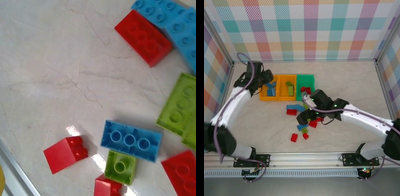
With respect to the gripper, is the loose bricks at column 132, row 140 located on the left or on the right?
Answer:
Right.
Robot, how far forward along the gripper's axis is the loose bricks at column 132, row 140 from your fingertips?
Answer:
10.8 cm.
